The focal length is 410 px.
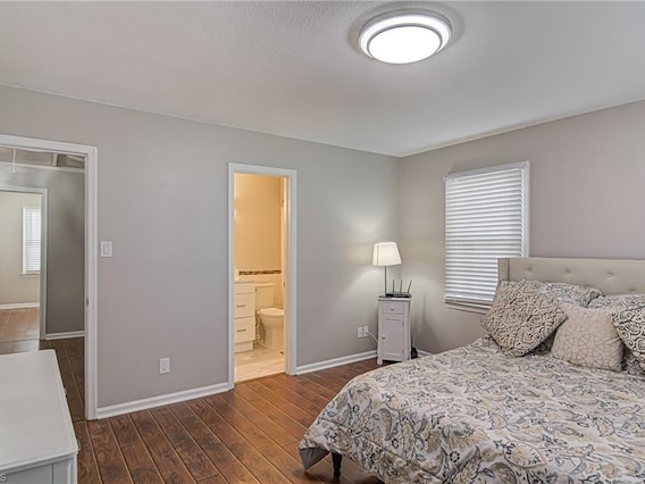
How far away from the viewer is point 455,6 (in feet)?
6.06

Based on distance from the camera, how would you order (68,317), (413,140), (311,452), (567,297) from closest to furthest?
(311,452) < (567,297) < (413,140) < (68,317)

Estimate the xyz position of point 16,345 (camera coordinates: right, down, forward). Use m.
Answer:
(-4.10, 1.39, 5.43)

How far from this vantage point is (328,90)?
9.38ft

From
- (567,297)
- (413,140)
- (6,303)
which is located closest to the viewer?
(567,297)

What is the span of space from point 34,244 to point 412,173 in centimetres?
792

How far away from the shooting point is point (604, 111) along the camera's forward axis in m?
3.23

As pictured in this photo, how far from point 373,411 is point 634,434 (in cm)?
112

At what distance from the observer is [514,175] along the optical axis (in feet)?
12.6

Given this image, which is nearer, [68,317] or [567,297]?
[567,297]

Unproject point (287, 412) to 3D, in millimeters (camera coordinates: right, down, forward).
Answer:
(-278, 1371, 3257)

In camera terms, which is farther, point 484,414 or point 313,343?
point 313,343

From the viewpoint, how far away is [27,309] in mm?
8156

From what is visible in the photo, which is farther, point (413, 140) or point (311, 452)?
point (413, 140)

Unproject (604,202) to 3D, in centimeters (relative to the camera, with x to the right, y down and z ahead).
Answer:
(224, -31, 323)

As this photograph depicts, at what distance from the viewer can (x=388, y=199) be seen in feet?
16.2

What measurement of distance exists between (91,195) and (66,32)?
4.30 ft

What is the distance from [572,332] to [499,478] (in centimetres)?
154

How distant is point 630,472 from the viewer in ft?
4.55

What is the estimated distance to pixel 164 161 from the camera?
3395mm

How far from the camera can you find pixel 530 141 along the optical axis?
3720 millimetres

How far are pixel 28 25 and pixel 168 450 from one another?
256cm

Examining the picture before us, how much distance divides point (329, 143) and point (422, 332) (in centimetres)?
240
